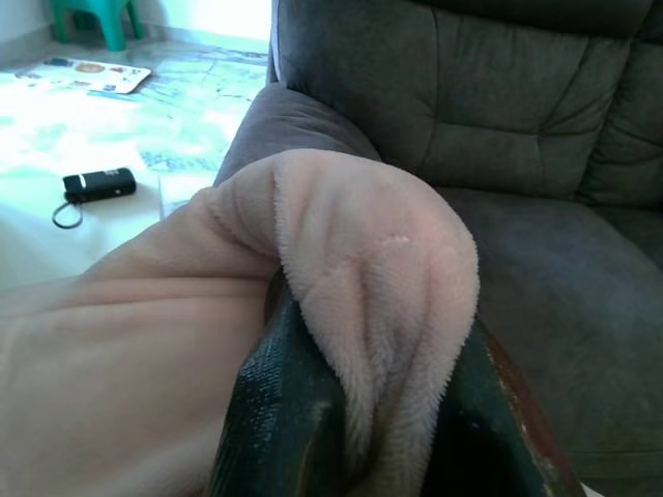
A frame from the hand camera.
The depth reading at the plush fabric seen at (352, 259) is 6.1 centimetres.
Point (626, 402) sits 51.6 centimetres from the camera.
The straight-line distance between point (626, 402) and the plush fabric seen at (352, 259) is 61.0 centimetres.
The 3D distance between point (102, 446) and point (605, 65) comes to 104.1 centimetres.
